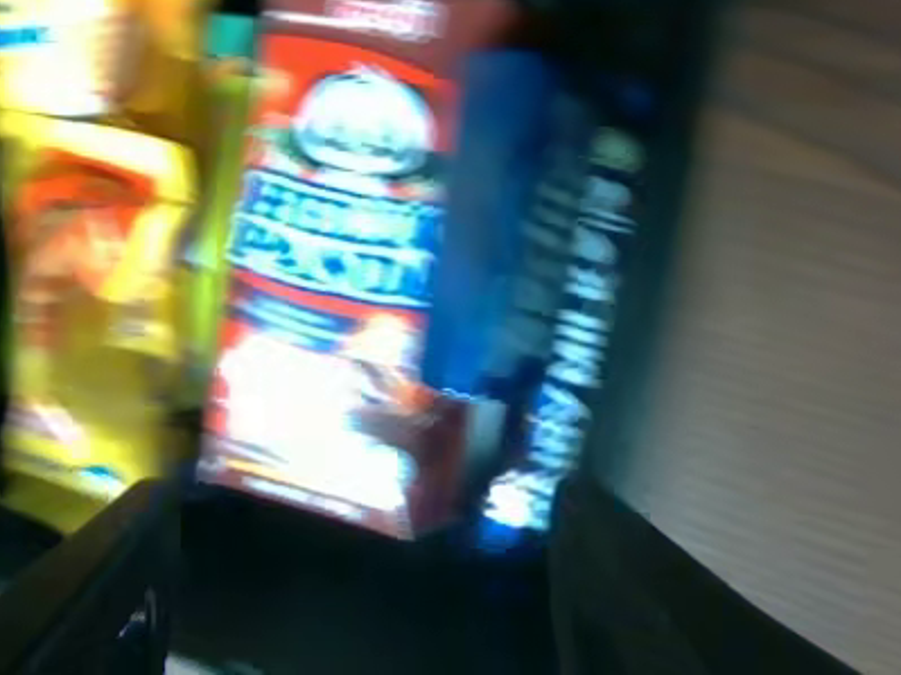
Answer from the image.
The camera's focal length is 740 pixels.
distance camera to the Hello Panda box seen at (333, 430):
8 in.
